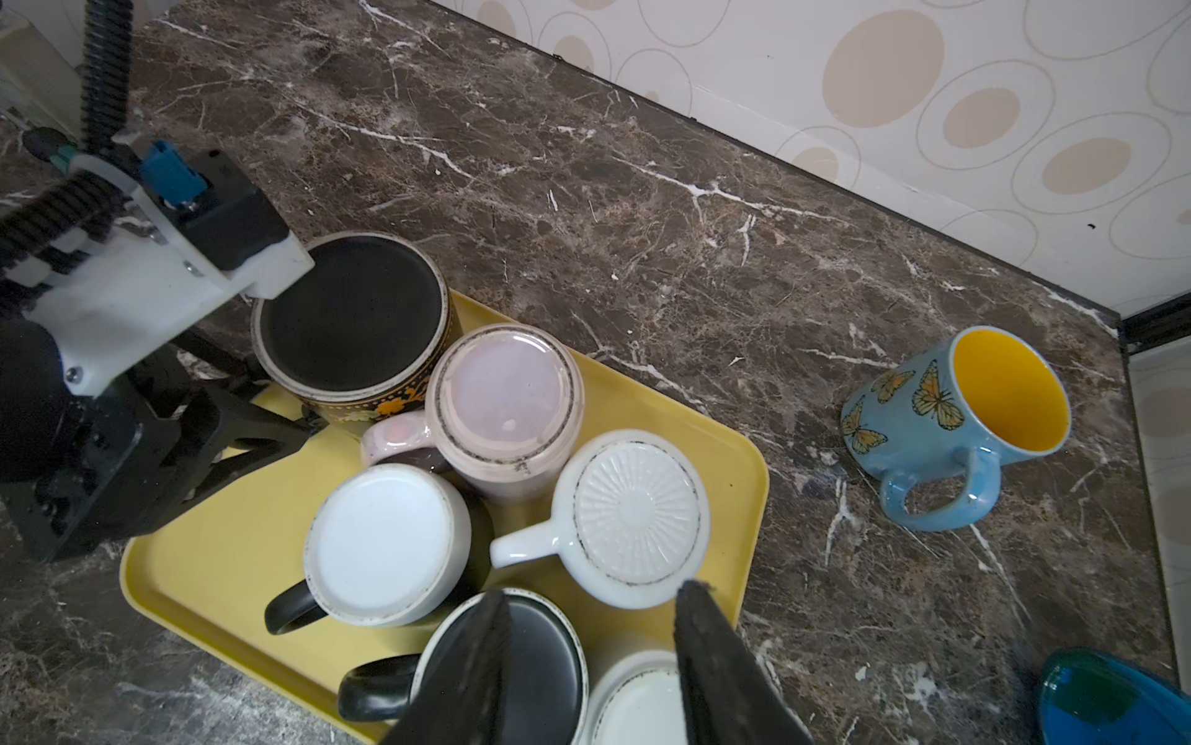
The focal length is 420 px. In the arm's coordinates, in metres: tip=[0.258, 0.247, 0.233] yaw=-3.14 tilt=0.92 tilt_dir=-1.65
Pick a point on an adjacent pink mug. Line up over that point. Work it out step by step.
Adjacent pink mug: pixel (504, 392)
Going straight down, the gripper lands at: (555, 590)
Error right in the picture ≈ -0.035 m
Error up in the picture ≈ 0.090 m
Picture right, in the arm's axes = (cos(yaw), sin(yaw)) = (cos(-3.14), sin(-3.14)) = (-1.000, -0.002)
Picture up, in the arm's axes = (-sin(yaw), cos(yaw)) = (0.002, -1.000)
Move = error right × picture right + error up × picture up = -0.035 × (-1.000, -0.002) + 0.090 × (0.002, -1.000) = (0.035, -0.090) m
Target = tip + move = (0.258, 0.247) + (0.035, -0.090) = (0.293, 0.157) m
Distance to move = √(0.035² + (-0.090)²) = 0.097 m
Lined up already (within 0.02 m)? 0.097 ≥ 0.02, so no
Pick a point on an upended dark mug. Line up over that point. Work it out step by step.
Upended dark mug: pixel (352, 315)
Going straight down, the gripper lands at: (555, 590)
Error right in the picture ≈ -0.122 m
Error up in the picture ≈ 0.131 m
Picture right, in the arm's axes = (cos(yaw), sin(yaw)) = (cos(-3.14), sin(-3.14)) = (-1.000, -0.002)
Picture up, in the arm's axes = (-sin(yaw), cos(yaw)) = (0.002, -1.000)
Move = error right × picture right + error up × picture up = -0.122 × (-1.000, -0.002) + 0.131 × (0.002, -1.000) = (0.122, -0.131) m
Target = tip + move = (0.258, 0.247) + (0.122, -0.131) = (0.380, 0.116) m
Distance to move = √(0.122² + (-0.131)²) = 0.179 m
Lined up already (within 0.02 m)? 0.179 ≥ 0.02, so no
